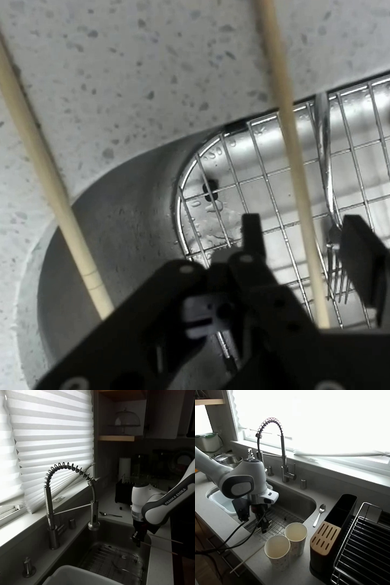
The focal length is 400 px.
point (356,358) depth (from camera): 0.084 m
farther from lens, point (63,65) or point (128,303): point (63,65)
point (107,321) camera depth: 0.098 m
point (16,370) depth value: 0.185 m
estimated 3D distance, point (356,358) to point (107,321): 0.058 m
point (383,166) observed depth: 0.361 m
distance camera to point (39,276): 0.180 m
